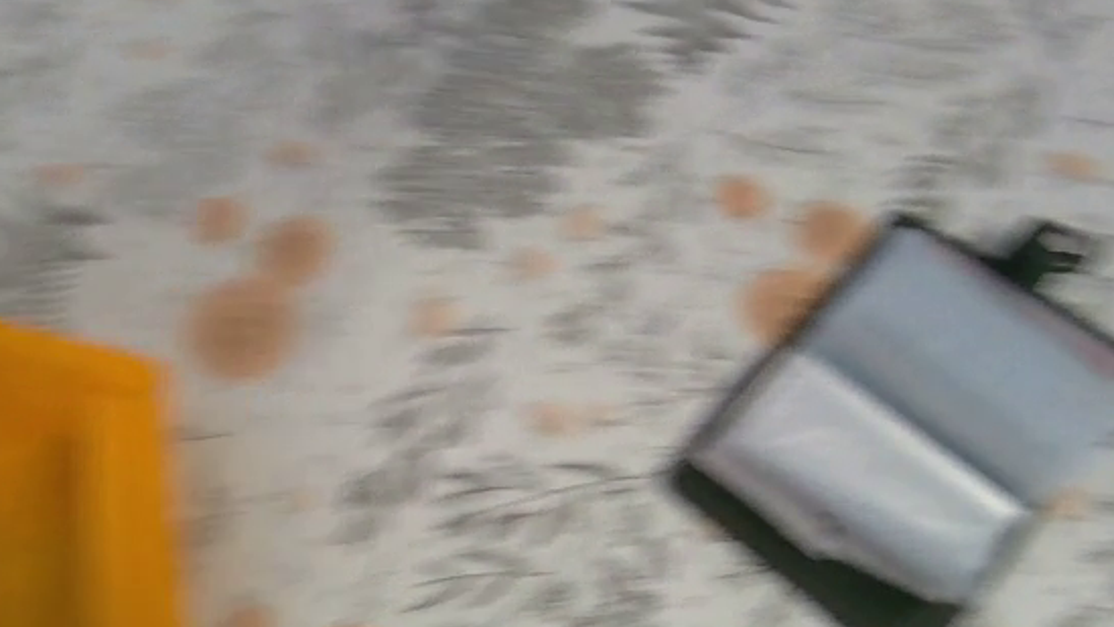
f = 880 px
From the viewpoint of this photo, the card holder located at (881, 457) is 313 mm away.
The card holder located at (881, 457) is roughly 103 mm across.
